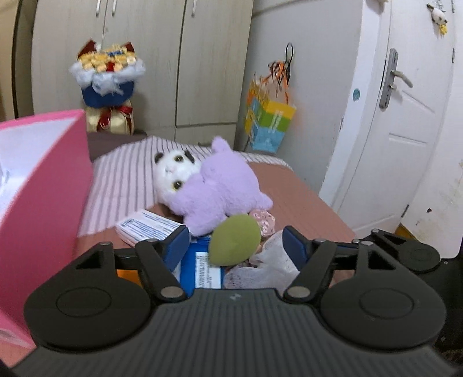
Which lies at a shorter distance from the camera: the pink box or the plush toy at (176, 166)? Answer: pink box
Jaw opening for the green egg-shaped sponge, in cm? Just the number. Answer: 4.2
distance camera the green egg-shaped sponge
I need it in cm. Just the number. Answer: 17.0
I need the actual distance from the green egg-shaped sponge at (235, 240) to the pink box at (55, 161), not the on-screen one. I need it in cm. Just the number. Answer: 17.9
